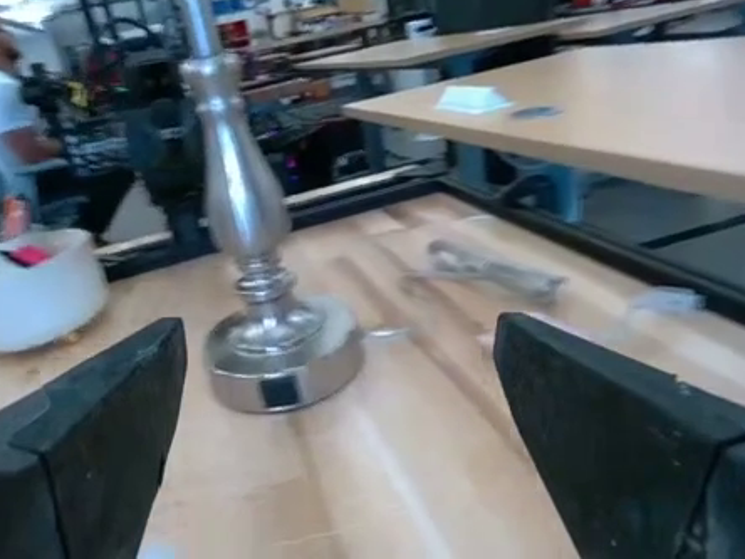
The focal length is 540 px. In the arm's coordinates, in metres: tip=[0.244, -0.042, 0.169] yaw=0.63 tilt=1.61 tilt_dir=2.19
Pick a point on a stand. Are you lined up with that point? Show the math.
Stand: pixel (245, 242)
Spot straight below the gripper: below the picture
Offset right in the picture ≈ -0.056 m
Offset up in the picture ≈ 0.266 m
Picture right, in the arm's axes = (cos(yaw), sin(yaw)) = (cos(0.63), sin(0.63)) = (0.808, 0.589)
Picture up, in the arm's axes = (-sin(yaw), cos(yaw)) = (-0.589, 0.808)
Move = offset right × picture right + offset up × picture up = -0.056 × (0.808, 0.589) + 0.266 × (-0.589, 0.808) = (-0.202, 0.182) m
New position = tip + move = (0.244, -0.042) + (-0.202, 0.182) = (0.042, 0.140) m
Length of the move = √((-0.202)² + 0.182²) = 0.272 m
Lined up (within 0.02 m)? 0.272 ≥ 0.02, so no
